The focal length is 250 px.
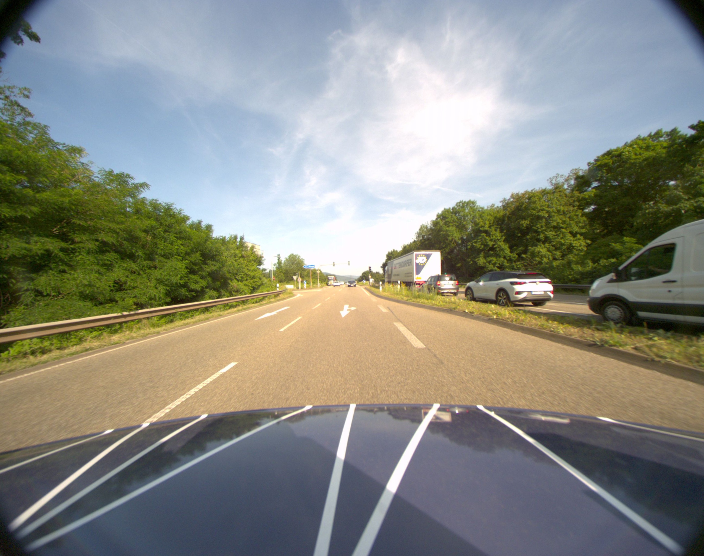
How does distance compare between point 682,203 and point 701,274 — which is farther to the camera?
point 682,203

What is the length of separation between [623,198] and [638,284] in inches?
1569

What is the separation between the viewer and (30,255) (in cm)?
954

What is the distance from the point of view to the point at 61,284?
10.1 meters

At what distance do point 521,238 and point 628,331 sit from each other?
3779cm

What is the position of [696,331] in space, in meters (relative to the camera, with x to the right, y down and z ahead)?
(6.59, 0.98, 4.75)

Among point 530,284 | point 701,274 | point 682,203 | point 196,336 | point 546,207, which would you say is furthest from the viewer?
point 546,207

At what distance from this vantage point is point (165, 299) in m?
12.6

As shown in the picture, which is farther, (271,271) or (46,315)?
(271,271)

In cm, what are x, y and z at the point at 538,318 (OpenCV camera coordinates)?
(559, 115, 746)

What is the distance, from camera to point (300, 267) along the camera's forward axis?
77.7m

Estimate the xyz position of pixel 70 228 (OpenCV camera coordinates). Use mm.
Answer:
(-11795, -2169, 10303)

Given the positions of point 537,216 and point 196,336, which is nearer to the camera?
point 196,336

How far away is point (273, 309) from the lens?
50.4 ft

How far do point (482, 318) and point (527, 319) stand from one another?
128 centimetres

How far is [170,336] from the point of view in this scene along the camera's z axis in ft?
26.9

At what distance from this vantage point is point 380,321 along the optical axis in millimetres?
9386

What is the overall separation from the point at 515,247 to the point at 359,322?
3756cm

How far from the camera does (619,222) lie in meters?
32.0

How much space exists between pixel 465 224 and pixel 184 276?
1807 inches

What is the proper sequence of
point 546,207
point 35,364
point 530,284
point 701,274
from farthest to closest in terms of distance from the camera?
point 546,207 → point 530,284 → point 35,364 → point 701,274

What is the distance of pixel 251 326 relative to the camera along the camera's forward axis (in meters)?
9.48

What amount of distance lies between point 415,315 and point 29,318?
14.3 metres
